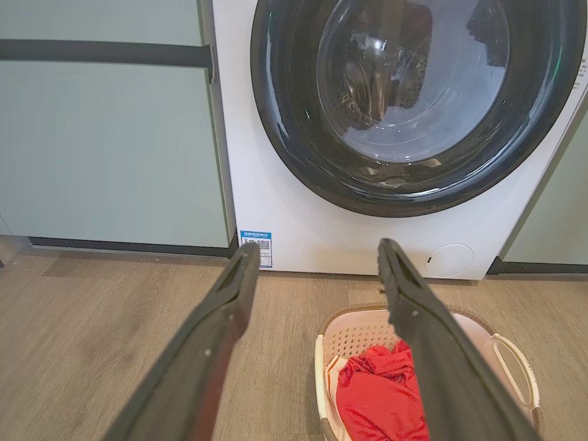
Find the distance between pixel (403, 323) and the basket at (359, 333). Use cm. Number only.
48.2
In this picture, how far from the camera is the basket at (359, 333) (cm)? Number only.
52.1
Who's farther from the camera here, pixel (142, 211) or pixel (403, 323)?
pixel (142, 211)
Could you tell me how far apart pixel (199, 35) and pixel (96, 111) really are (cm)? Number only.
23.5
